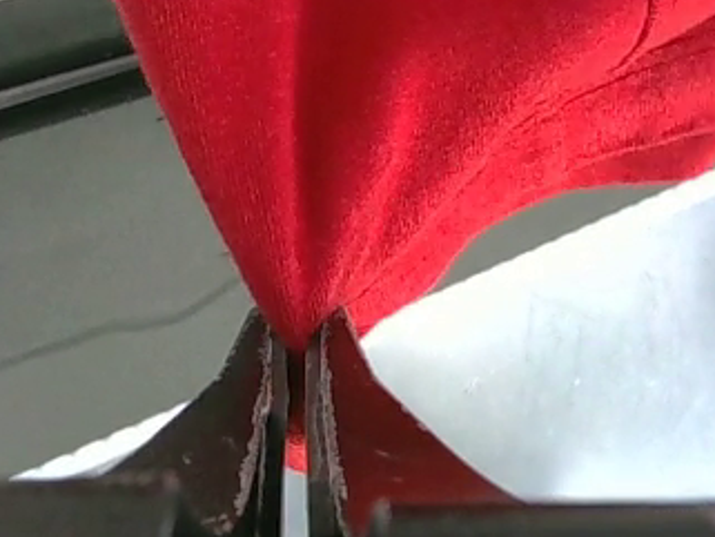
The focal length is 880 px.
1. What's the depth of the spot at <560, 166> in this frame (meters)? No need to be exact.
0.18 m
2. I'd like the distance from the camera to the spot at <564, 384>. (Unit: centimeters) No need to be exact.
42 cm
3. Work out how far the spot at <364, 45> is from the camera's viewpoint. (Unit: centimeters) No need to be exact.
13 cm
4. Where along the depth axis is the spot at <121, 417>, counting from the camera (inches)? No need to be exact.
11 in
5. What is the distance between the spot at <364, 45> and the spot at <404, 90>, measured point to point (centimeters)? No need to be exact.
1 cm
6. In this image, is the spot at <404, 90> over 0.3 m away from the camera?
No
